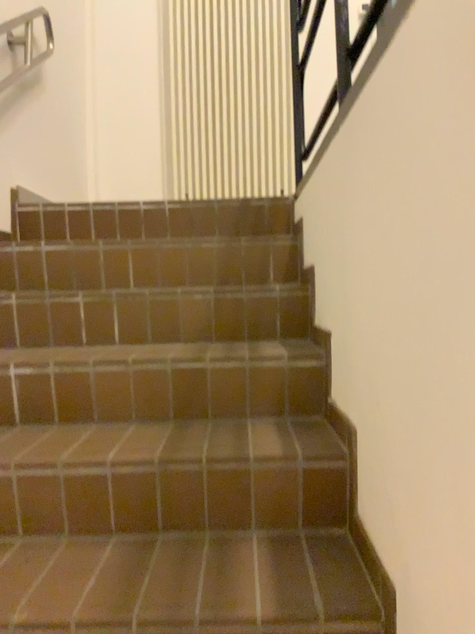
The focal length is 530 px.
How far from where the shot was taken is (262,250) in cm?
200

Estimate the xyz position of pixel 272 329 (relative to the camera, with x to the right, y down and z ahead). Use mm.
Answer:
(115, 62, 1713)

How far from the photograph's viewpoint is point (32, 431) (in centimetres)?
144

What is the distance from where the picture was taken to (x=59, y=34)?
282cm

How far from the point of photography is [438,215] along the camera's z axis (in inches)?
25.4

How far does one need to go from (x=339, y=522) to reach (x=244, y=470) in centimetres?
24

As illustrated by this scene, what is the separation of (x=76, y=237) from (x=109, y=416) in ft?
3.38

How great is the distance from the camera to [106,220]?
2.30m

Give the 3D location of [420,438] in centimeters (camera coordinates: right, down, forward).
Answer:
(25, 17, 71)

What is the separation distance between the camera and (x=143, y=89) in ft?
11.4

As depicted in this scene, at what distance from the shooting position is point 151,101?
3465 mm

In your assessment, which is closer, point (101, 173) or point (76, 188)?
point (76, 188)

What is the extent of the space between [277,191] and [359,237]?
92.4 inches

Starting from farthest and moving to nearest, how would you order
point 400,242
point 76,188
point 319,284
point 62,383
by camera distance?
point 76,188
point 319,284
point 62,383
point 400,242

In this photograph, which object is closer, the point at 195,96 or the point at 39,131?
the point at 39,131

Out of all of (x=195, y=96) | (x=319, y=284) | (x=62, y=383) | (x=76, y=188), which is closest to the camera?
(x=62, y=383)

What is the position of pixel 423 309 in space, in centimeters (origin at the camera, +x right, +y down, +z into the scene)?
(25, 0, 70)

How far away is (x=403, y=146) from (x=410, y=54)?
12cm

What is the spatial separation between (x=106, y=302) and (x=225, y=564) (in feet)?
3.51

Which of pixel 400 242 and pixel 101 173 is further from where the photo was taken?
pixel 101 173

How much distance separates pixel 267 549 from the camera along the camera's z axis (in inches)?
43.3

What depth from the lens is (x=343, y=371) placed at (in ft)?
4.01

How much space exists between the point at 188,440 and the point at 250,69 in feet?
8.80
